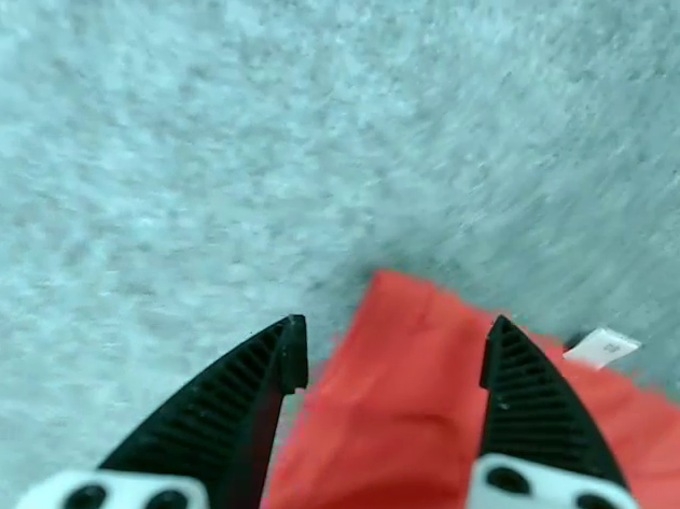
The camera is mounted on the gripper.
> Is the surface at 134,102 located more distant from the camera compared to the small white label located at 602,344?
No
